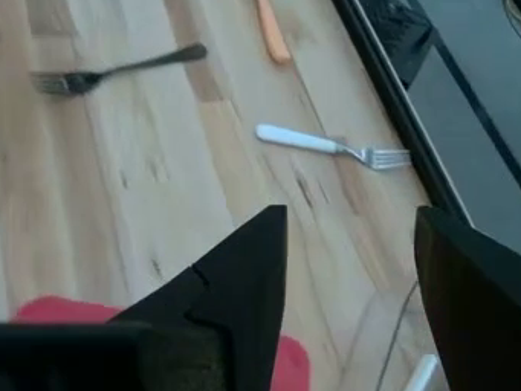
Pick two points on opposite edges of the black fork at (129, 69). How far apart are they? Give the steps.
True span ≈ 16.0 cm
Endpoints: (37, 87), (205, 56)
Apparent span = sqrt((205 - 37)^2 + (87 - 56)^2) = 171 px
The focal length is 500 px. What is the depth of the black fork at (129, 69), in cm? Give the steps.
Distance from the camera = focal length * true span / apparent span = 500 * 16.0 / 171 = 46.8 cm
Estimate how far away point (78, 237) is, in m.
0.38
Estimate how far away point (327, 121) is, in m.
0.54
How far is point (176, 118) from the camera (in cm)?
46.3
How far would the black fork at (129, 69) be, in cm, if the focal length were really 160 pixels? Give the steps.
Distance from the camera = focal length * true span / apparent span = 160 * 16.0 / 171 = 15.0 cm
